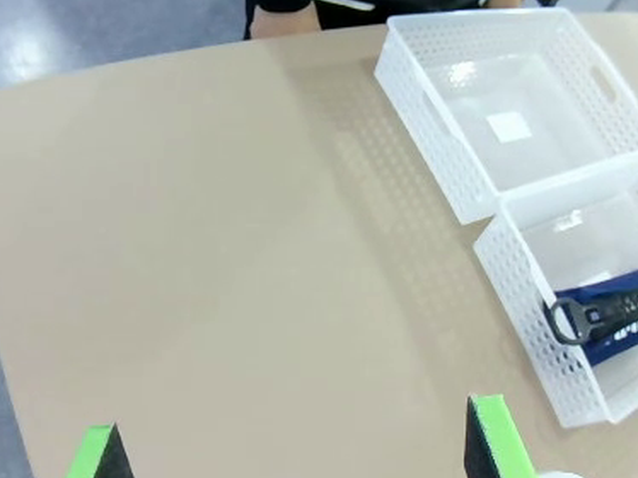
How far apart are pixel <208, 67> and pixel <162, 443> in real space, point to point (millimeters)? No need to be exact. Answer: 359 millimeters
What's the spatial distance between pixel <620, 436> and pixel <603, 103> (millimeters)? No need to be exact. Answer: Roughly 387 millimeters.
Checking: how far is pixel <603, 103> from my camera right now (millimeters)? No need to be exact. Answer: Its depth is about 691 millimeters.
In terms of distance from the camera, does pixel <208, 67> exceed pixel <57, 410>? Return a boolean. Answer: true
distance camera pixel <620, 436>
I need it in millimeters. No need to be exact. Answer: The camera is 539 millimeters from pixel <620, 436>.
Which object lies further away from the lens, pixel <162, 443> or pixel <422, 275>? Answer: Pixel <422, 275>, it's more distant.
